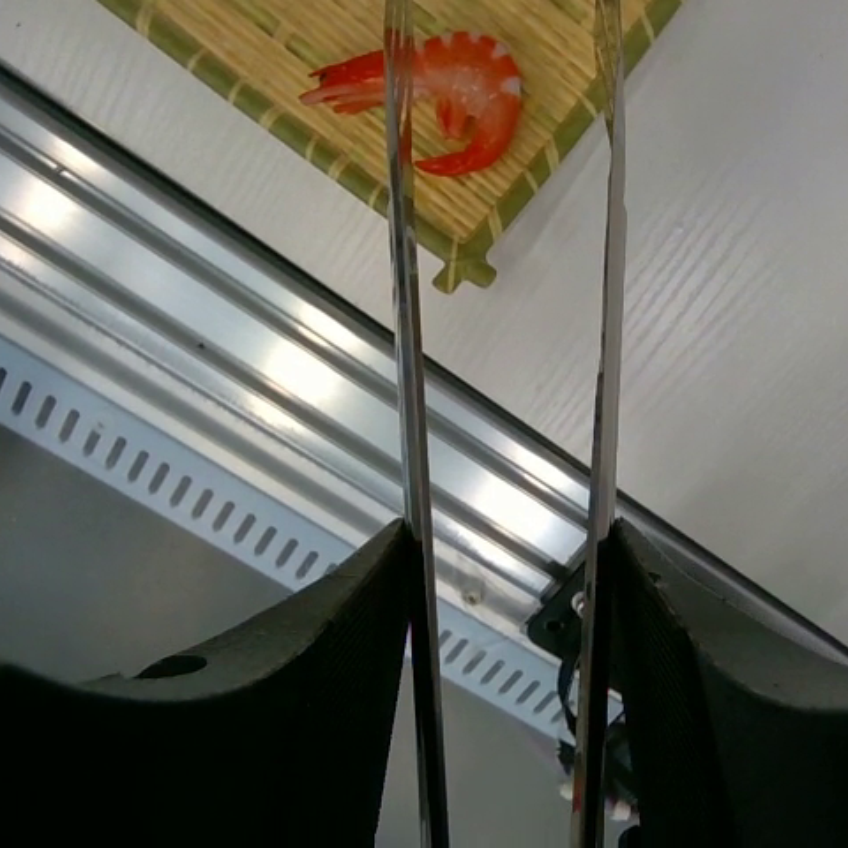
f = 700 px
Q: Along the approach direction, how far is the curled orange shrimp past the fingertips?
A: 6.5 in from the fingertips.
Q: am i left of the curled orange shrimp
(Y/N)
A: N
